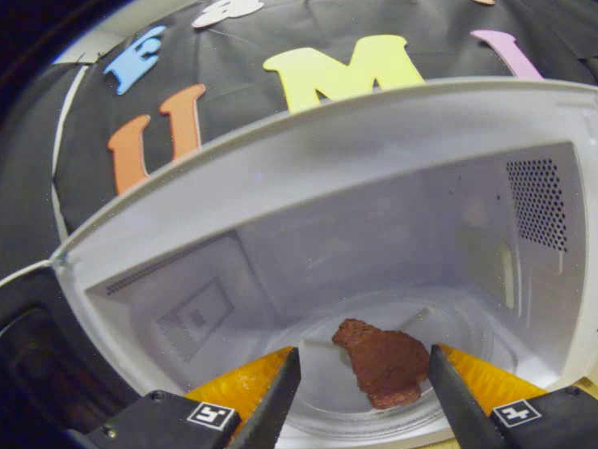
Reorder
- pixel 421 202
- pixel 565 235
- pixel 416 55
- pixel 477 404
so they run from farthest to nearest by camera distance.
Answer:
pixel 416 55
pixel 421 202
pixel 565 235
pixel 477 404

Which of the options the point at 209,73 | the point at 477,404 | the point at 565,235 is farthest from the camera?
the point at 209,73

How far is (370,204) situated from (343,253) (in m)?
0.09

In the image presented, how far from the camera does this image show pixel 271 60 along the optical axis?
526 mm

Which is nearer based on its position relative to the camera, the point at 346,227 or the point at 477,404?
the point at 477,404

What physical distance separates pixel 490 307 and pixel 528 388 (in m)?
0.19

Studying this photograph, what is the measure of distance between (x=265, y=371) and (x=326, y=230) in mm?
278

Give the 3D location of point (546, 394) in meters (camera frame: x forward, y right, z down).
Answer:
(0.039, 0.084, 0.068)

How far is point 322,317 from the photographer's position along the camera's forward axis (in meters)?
0.35

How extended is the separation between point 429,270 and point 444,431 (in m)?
0.28

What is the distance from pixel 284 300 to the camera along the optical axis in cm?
39.3

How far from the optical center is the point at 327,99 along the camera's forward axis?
516mm

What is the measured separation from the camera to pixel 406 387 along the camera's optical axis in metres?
0.16

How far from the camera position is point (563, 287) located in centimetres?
9.4

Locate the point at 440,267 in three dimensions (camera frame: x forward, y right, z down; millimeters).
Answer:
(343, 212, 71)

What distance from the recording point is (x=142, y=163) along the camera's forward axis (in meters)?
0.55

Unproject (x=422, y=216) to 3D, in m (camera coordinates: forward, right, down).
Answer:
(0.342, 0.175, -0.016)

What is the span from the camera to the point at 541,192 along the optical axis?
4.23 inches

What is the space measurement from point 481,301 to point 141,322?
34.1 cm

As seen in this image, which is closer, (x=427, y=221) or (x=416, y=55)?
(x=427, y=221)

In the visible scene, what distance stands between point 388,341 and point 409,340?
0.02 metres

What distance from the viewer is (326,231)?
1.222 ft

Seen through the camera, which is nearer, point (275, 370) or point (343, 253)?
point (275, 370)
